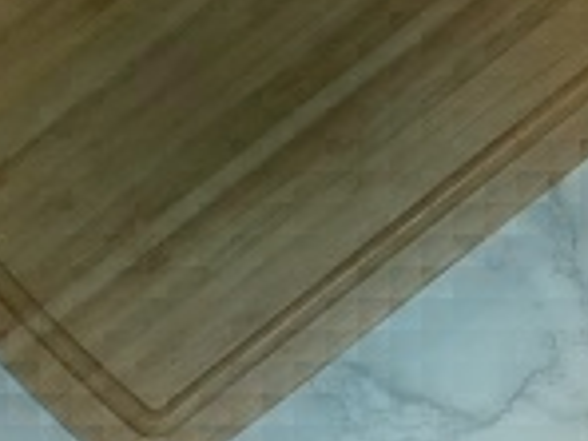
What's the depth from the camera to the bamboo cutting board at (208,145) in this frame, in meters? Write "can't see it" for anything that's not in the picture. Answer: roughly 0.439m
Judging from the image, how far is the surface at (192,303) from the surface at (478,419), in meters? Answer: roughly 0.110m
